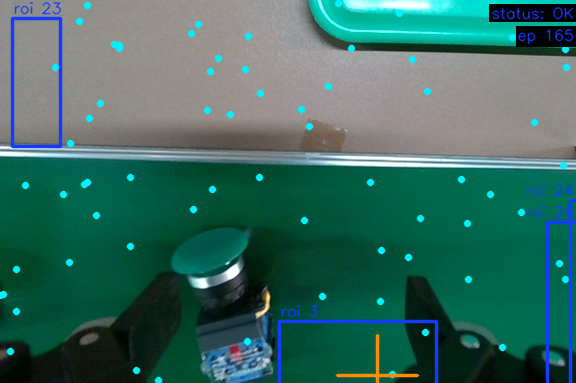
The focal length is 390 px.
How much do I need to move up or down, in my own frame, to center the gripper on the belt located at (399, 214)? up 1.4 centimeters
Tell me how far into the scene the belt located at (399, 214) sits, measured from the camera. approximately 21.6 centimeters
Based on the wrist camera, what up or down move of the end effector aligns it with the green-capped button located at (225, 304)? down 2.2 centimeters
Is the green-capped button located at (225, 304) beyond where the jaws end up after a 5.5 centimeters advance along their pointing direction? no
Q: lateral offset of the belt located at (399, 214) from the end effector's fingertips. right 5.5 centimeters
